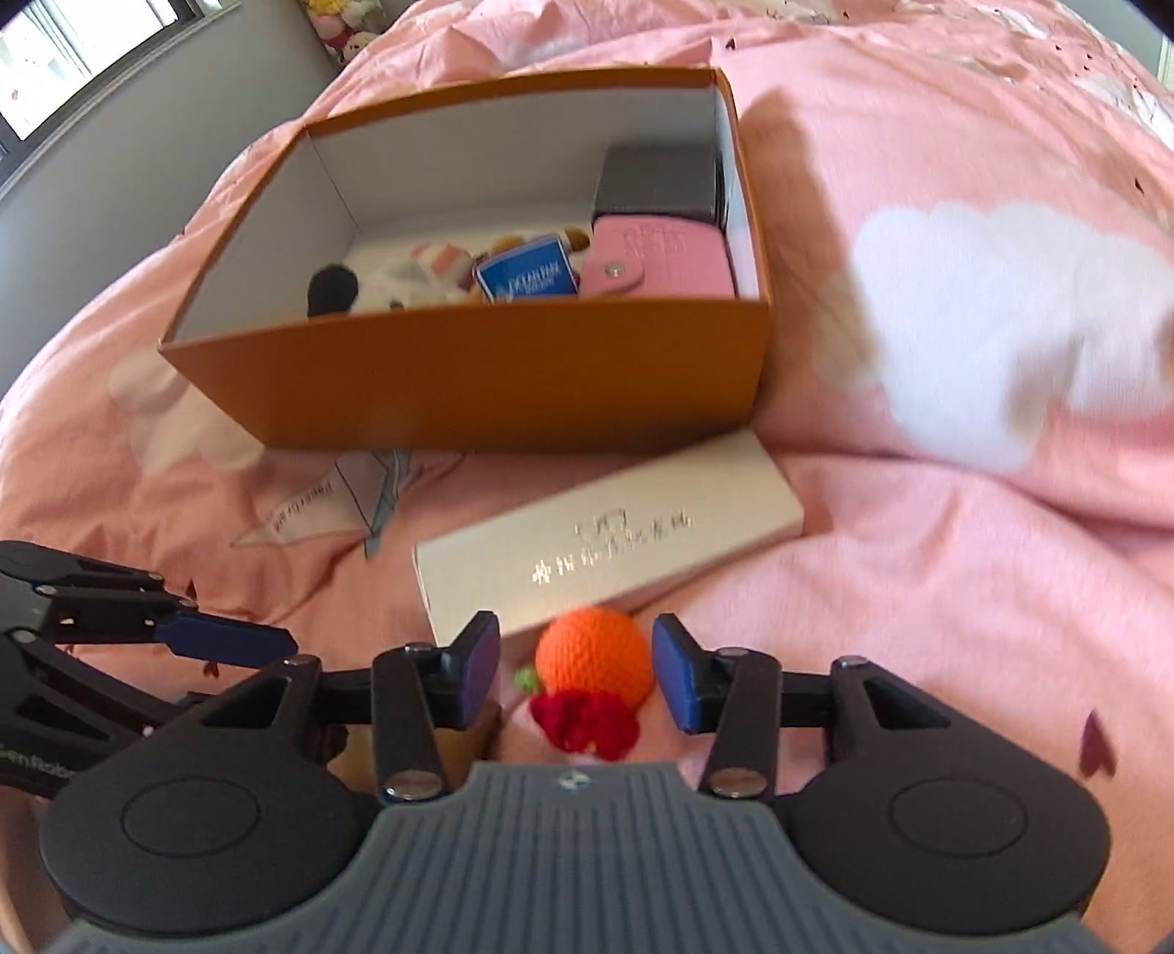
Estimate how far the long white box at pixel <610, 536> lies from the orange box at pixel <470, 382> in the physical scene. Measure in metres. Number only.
0.090
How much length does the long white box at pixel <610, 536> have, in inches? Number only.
6.1
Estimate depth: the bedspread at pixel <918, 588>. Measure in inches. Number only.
5.7
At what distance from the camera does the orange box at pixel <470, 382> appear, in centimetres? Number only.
23.4
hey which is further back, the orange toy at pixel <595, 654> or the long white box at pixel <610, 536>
long white box
